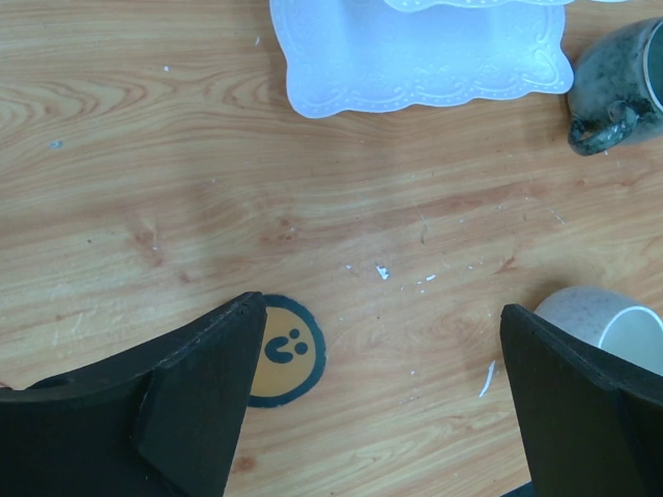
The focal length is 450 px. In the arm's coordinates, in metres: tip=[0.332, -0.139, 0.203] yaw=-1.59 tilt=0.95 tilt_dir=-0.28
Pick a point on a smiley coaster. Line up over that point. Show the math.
Smiley coaster: at (292, 361)
Going straight down, the gripper lands at: (295, 282)
Error right in the picture ≈ 0.000 m
Error up in the picture ≈ -0.059 m
Picture right, in the arm's axes = (cos(yaw), sin(yaw)) = (cos(-1.59), sin(-1.59)) = (-0.019, -1.000)
Picture up, in the arm's axes = (-sin(yaw), cos(yaw)) = (1.000, -0.019)
Move = error right * picture right + error up * picture up = 0.000 * (-0.019, -1.000) + (-0.059) * (1.000, -0.019) = (-0.059, 0.001) m
Goal = tip + move = (0.332, -0.139) + (-0.059, 0.001) = (0.273, -0.138) m
Length of the move = sqrt((-0.059)^2 + 0.001^2) = 0.059 m
Already lined up (within 0.02 m)? 0.059 >= 0.02, so no
